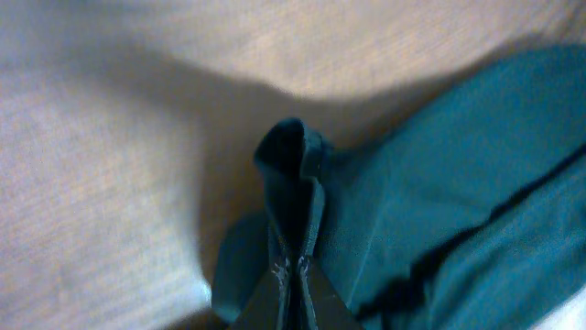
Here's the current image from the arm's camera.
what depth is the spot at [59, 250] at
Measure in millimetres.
Close to 214 millimetres.

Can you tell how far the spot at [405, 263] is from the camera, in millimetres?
The spot at [405, 263] sits about 292 millimetres away.

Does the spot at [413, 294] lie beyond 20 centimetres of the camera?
yep

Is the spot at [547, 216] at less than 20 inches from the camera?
yep

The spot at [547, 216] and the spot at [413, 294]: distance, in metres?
I'd say 0.20 metres.

